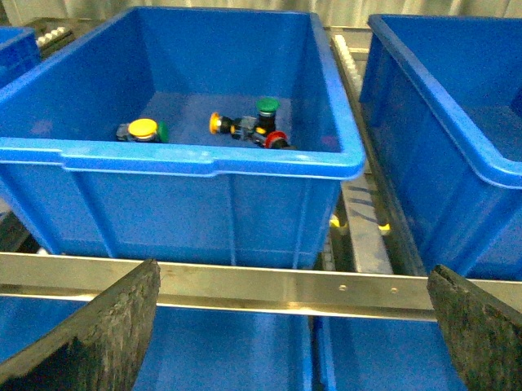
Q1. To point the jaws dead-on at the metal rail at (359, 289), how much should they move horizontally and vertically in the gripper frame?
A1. 9.3 cm to the right; 18.3 cm down

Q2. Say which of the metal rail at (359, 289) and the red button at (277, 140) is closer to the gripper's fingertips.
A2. the metal rail

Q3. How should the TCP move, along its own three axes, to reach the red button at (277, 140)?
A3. 1.8 cm to the right; 11.3 cm down; 42.6 cm forward

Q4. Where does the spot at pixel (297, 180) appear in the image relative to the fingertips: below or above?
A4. above

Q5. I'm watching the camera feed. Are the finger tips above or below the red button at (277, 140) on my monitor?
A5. below

